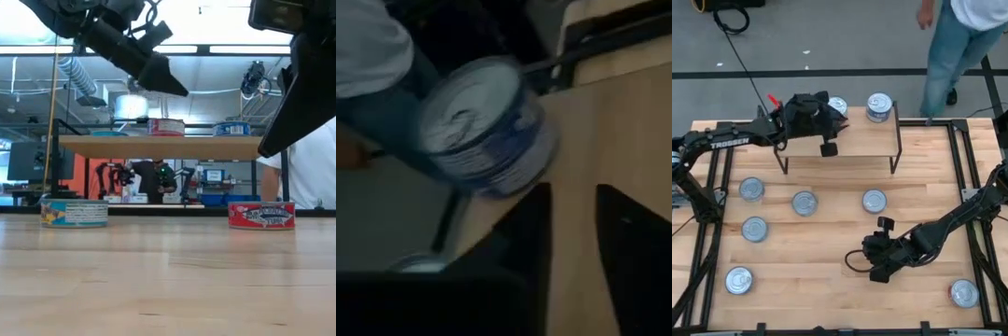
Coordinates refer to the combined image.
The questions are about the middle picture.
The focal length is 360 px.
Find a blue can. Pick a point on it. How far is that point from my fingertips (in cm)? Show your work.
Where the fingertips would meet: pixel (580, 202), depth ≈ 11.0 cm
Blue can: pixel (486, 139), depth ≈ 21.8 cm
Ahead = object depth - fingertip depth = 21.8 - 11.0 = 10.8 cm
Right of the fingertips ≈ -4.7 cm
Down from the fingertips ≈ -1.9 cm
Total distance = √(ahead² + right² + down²) = √(10.8² + (-4.7)² + (-1.9)²) = 11.9 cm
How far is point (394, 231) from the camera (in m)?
1.578
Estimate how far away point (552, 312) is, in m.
0.188
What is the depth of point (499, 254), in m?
0.063
